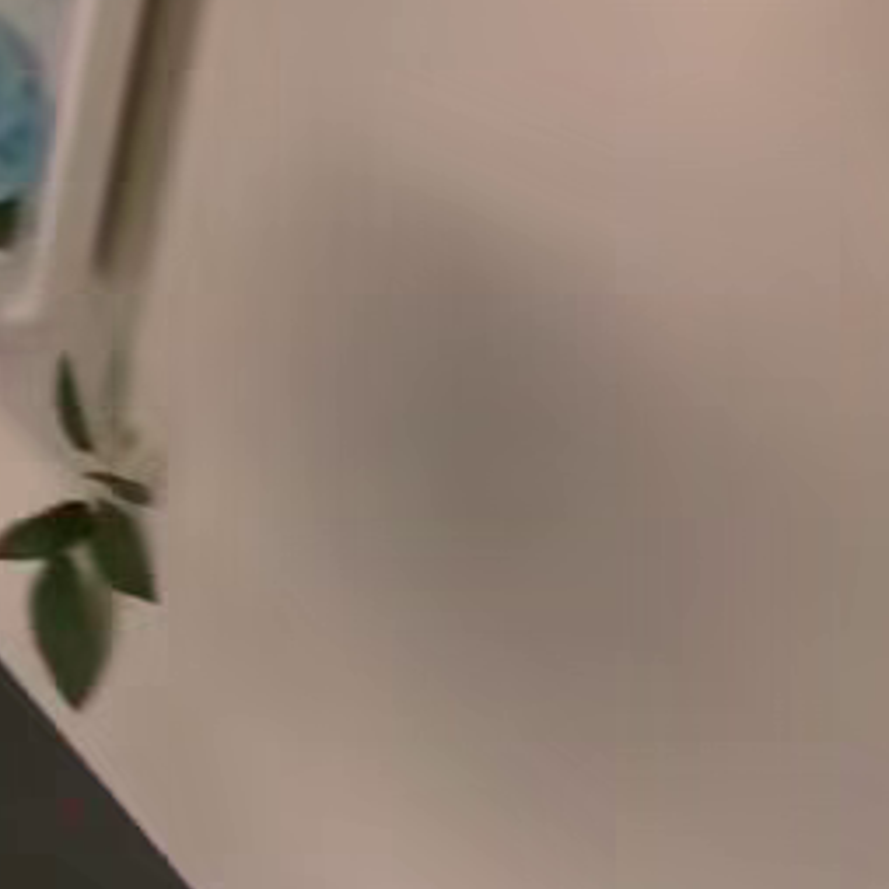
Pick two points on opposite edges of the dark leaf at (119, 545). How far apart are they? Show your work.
Actual size: about 4.1 cm
Opposite edges: (112, 506), (129, 595)
Size in the image = sqrt((129 - 112)^2 + (595 - 506)^2) = 91 px
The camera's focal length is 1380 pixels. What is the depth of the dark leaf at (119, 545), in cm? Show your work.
Distance = focal length * actual size / size in the image = 1380 * 4.1 / 91 = 62.2 cm
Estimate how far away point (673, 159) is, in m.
0.387
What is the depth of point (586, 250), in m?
0.411
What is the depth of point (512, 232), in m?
0.434
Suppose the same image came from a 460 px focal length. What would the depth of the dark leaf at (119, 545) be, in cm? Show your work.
Distance = focal length * actual size / size in the image = 460 * 4.1 / 91 = 20.7 cm
